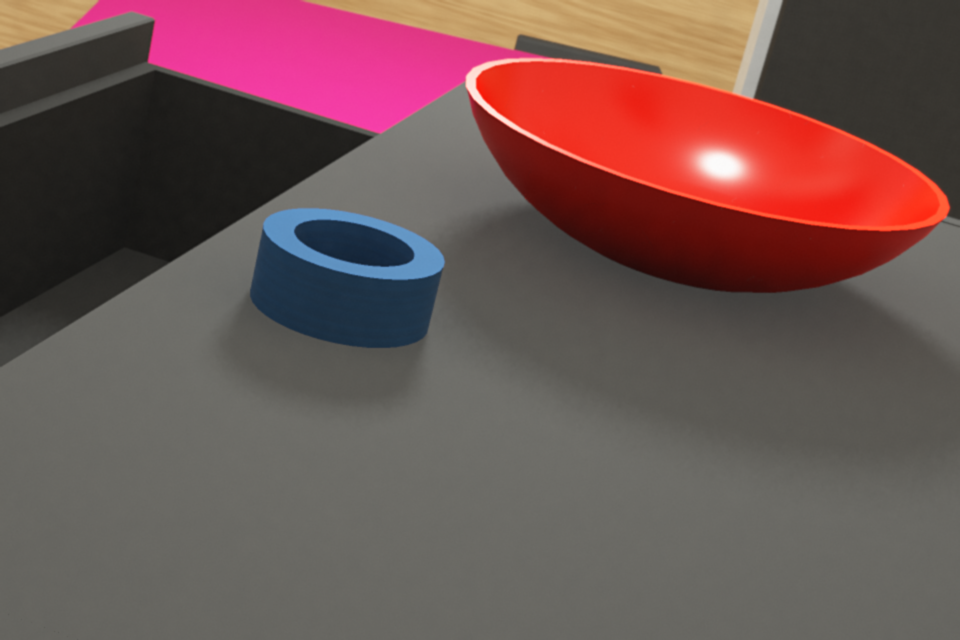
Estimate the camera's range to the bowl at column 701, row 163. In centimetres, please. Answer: 63.9 cm
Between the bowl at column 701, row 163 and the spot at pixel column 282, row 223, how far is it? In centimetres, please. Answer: 22.3 cm
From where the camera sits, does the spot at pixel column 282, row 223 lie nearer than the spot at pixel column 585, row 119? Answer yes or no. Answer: yes
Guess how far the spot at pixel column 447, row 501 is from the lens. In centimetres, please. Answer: 37.9 cm
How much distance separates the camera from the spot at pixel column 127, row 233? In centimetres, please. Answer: 78.8 cm
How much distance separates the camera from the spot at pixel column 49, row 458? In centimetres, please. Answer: 35.5 cm
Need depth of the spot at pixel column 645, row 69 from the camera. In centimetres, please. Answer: 272.4 cm
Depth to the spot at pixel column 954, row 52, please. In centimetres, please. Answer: 316.6 cm
